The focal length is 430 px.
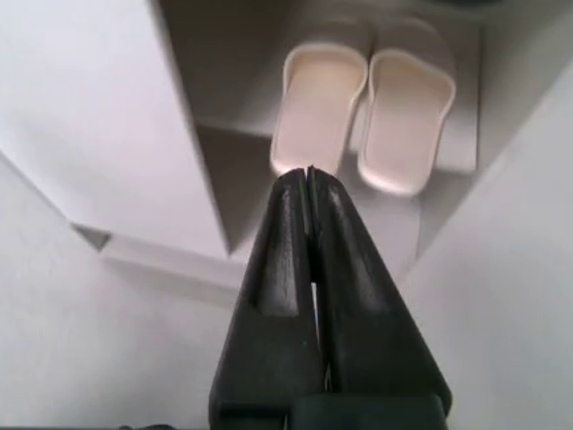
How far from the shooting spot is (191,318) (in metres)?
0.807

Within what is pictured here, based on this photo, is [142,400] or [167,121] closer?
[167,121]

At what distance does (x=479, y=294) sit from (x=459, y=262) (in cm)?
4.0

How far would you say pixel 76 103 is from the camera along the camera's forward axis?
1.337ft

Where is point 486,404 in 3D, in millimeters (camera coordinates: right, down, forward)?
(192, 183, 426)

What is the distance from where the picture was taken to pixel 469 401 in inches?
18.21

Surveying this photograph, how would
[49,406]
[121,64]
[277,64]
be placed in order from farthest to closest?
[49,406] > [277,64] > [121,64]

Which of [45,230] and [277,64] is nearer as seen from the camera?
[277,64]

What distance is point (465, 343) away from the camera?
0.455 meters

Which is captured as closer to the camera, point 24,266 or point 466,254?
point 466,254

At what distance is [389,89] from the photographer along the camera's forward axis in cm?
49.9

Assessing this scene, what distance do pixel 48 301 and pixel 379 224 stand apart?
632 millimetres

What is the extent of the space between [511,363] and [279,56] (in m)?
0.418

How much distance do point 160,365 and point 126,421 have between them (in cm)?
10.1

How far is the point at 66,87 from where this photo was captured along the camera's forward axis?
0.389 m

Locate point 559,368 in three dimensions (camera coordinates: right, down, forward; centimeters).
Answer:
(19.5, 11.0, 31.6)

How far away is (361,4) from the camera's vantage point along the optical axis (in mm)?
571

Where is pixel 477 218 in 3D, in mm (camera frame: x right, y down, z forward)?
(172, 3, 398)

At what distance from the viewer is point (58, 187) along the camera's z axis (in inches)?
23.18

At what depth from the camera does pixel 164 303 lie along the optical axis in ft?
2.676

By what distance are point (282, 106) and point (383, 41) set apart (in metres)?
0.151

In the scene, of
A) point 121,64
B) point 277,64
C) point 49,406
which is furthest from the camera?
point 49,406

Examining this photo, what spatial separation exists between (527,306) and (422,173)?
0.166 m
